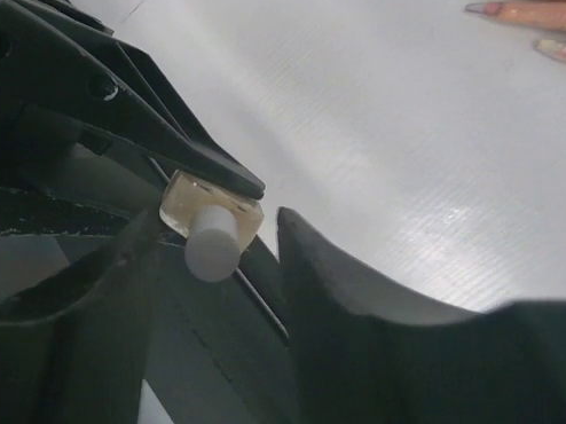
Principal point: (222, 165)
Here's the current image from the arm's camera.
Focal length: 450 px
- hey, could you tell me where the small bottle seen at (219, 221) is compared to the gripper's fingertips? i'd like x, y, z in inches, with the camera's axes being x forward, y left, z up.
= (-0.5, 0.0, 0.0)
